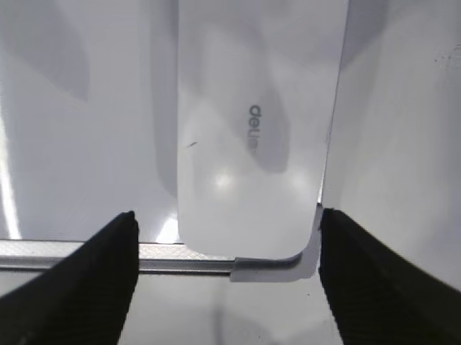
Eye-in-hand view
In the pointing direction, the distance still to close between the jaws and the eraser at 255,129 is 4.1 cm.
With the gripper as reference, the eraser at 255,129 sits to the right.
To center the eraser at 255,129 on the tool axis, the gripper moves 1.2 cm to the right and 2.3 cm up.
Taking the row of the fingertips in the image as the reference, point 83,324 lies below it.
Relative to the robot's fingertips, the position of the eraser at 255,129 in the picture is higher.
